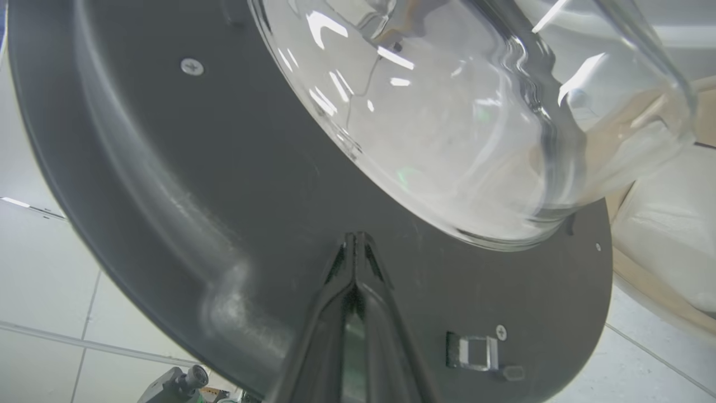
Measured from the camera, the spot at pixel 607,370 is 39.7 cm away.
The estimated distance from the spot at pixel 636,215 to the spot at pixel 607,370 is 24.0 cm.
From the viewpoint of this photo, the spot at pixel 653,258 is 34.9 cm away.
